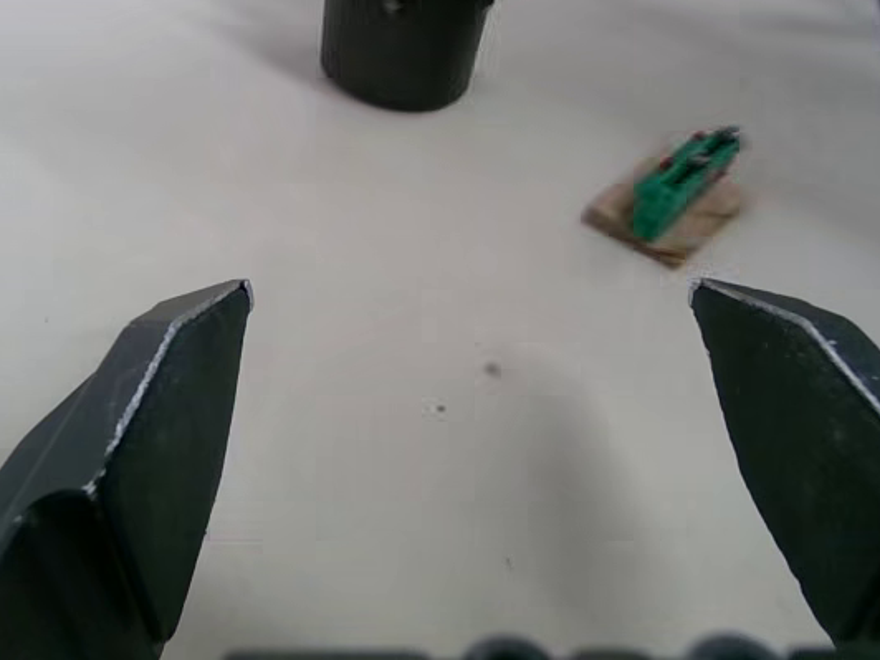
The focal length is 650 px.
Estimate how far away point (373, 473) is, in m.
0.111
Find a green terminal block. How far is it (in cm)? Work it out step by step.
Pixel: (680, 179)
Opposite edges: (665, 159), (700, 194)
Size in pixels = √((700 − 665)² + (194 − 159)²) = 49 px
True size ≈ 1.4 cm
Depth = focal length × true size / size in pixels = 650 × 1.4 / 49 = 18.6 cm
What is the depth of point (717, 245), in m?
0.172
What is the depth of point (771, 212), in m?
0.187
